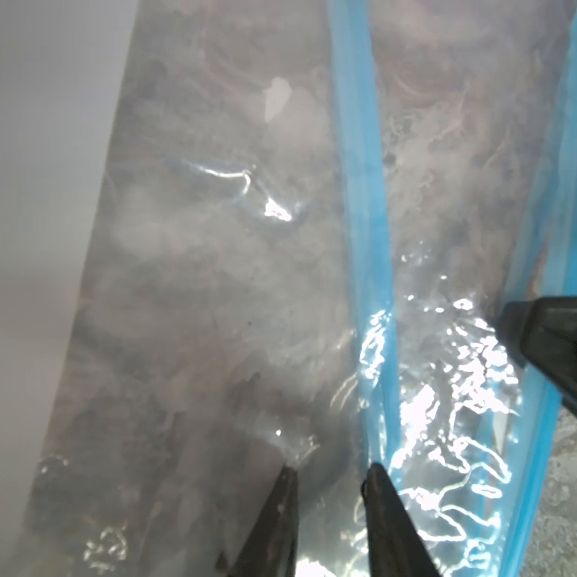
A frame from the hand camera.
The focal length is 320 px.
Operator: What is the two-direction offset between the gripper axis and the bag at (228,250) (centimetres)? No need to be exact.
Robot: 3 cm left, then 6 cm up
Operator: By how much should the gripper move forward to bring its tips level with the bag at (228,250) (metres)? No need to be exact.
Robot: ~0.02 m
